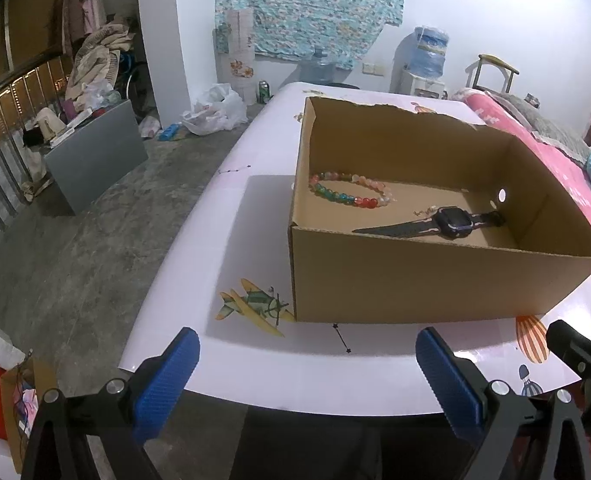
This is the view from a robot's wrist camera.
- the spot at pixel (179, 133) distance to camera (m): 1.49
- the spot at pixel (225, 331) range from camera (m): 0.21
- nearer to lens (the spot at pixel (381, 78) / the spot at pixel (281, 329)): spot at pixel (281, 329)
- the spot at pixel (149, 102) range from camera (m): 1.57
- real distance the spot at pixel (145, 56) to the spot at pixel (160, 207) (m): 1.20
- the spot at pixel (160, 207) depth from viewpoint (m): 1.04
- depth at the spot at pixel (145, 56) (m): 1.26
